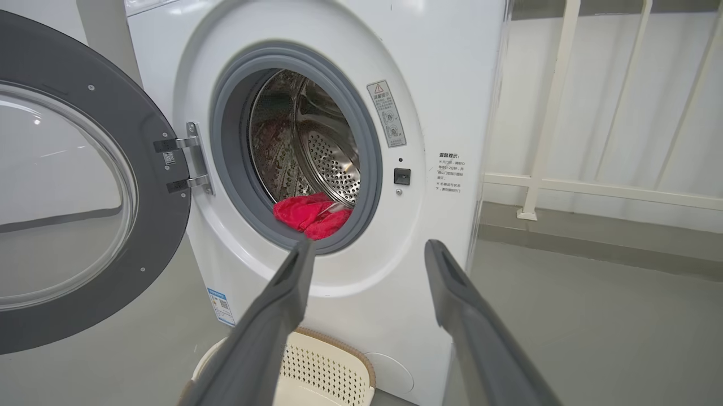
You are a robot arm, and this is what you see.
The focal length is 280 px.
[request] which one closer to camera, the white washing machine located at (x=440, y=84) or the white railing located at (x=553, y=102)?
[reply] the white washing machine
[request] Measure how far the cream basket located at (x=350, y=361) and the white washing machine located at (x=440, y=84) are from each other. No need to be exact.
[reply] around 474 mm
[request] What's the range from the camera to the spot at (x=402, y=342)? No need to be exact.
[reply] around 470 mm
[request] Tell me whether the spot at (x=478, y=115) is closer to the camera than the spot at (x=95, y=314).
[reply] yes
